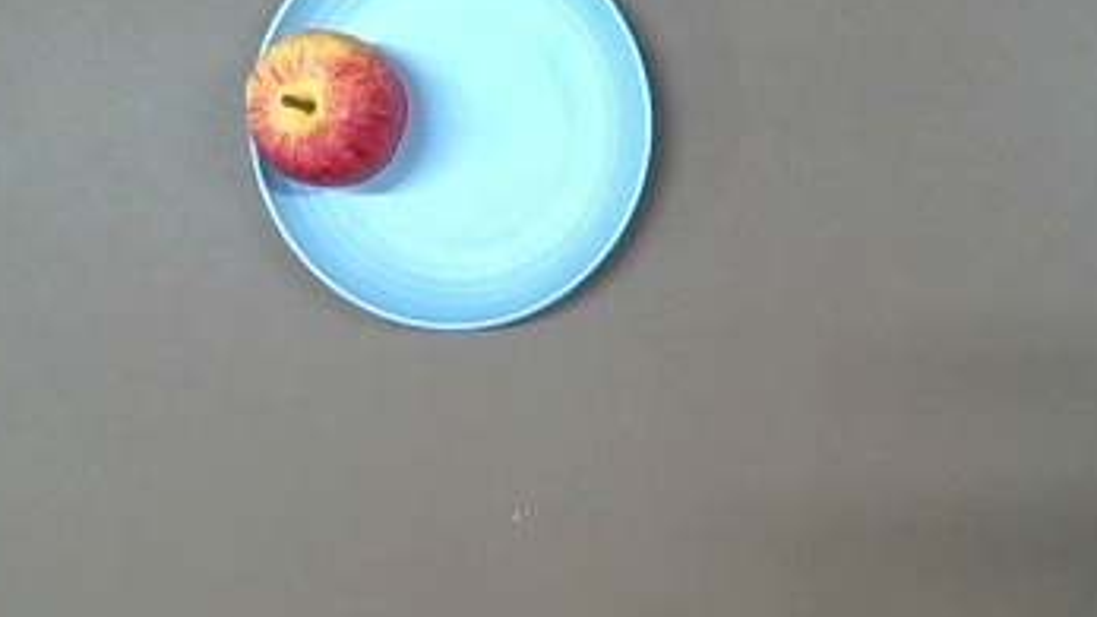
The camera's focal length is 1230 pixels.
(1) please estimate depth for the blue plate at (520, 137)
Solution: Estimated at 61.7 cm.
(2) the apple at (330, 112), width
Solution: I'd say 7.3 cm.
